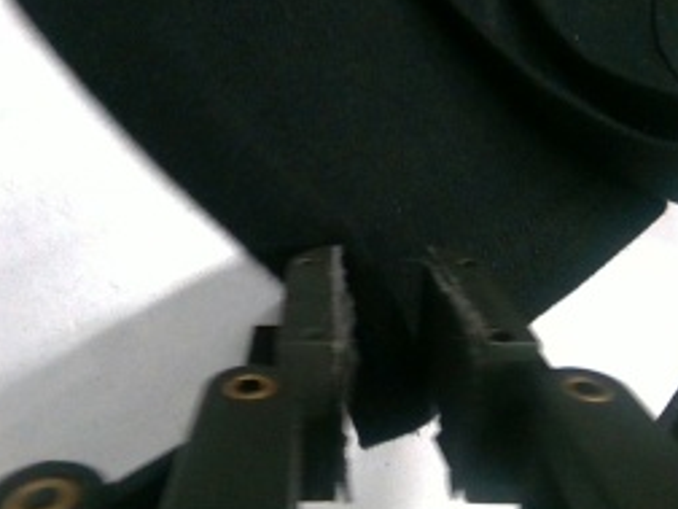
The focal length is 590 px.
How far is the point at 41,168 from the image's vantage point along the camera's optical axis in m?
0.097

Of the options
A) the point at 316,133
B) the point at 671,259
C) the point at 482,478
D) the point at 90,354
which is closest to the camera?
the point at 482,478

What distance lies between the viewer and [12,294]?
92mm

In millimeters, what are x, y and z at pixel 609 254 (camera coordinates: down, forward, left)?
(0, 152, -70)

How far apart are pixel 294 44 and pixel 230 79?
0.018 metres

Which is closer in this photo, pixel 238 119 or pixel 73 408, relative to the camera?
pixel 73 408

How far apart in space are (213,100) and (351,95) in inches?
1.21

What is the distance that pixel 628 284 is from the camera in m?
0.155

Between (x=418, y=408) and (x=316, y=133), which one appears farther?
(x=316, y=133)

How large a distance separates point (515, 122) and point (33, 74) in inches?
4.02

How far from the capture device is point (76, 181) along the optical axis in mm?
99

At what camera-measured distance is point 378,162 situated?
120mm

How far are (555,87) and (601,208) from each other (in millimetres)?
35

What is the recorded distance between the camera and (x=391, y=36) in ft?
0.436

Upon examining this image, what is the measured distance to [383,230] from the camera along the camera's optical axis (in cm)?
11.1

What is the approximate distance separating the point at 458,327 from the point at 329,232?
0.037m

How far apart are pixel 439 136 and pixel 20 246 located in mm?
89

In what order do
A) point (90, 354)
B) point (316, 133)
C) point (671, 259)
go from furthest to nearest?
1. point (671, 259)
2. point (316, 133)
3. point (90, 354)

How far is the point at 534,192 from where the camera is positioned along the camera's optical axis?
137mm

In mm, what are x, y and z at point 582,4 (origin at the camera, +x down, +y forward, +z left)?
(-69, 161, -67)

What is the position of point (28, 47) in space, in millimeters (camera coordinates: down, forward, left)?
(-36, 100, 54)

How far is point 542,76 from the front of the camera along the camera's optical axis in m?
0.133

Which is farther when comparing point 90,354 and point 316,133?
point 316,133
